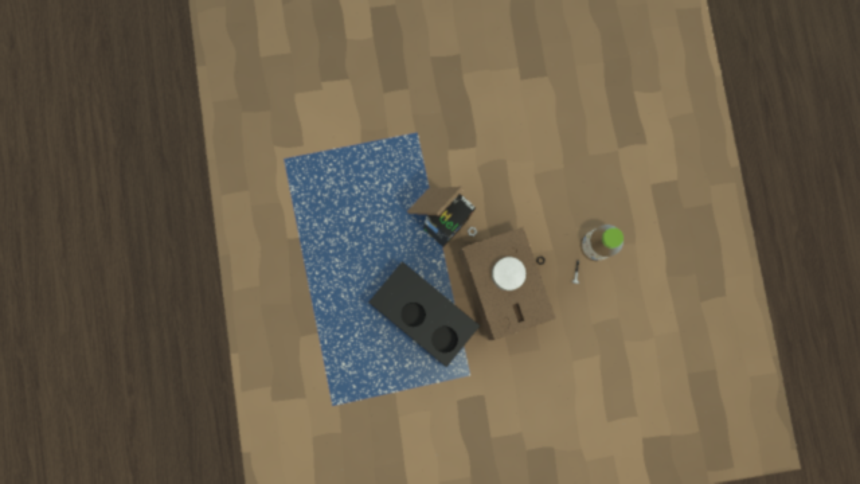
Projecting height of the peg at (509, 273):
2.4 centimeters
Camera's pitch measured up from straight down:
8 degrees
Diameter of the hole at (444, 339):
4.1 centimeters
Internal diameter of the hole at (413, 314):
3.8 centimeters
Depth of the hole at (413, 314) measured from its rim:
3.5 centimeters
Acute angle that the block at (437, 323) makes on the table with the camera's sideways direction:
39 degrees
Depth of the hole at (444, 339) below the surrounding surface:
3.7 centimeters
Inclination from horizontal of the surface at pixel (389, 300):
0 degrees
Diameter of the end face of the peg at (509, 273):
4.8 centimeters
